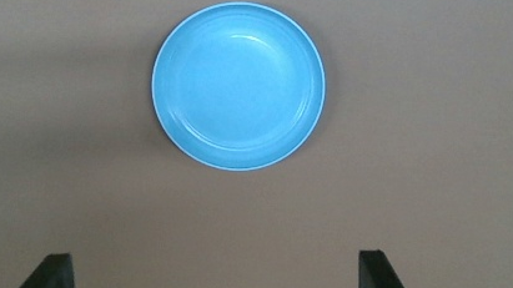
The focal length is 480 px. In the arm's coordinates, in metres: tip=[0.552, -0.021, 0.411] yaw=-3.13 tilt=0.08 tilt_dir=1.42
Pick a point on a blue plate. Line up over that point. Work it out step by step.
Blue plate: at (240, 71)
Going straight down, the gripper lands at: (241, 66)
Gap right in the image ≈ -0.001 m
Gap up in the image ≈ -0.007 m
Image right, in the arm's axes = (cos(yaw), sin(yaw)) = (cos(-3.13), sin(-3.13)) = (-1.000, -0.012)
Image up, in the arm's axes = (-sin(yaw), cos(yaw)) = (0.012, -1.000)
Move = gap right × image right + gap up × image up = -0.001 × (-1.000, -0.012) + (-0.007) × (0.012, -1.000) = (0.001, 0.007) m
New position = tip + move = (0.552, -0.021) + (0.001, 0.007) = (0.553, -0.014) m
Length of the move = √(0.001² + 0.007²) = 0.007 m
Lined up before moving (within 0.02 m)? 0.007 < 0.02, so yes
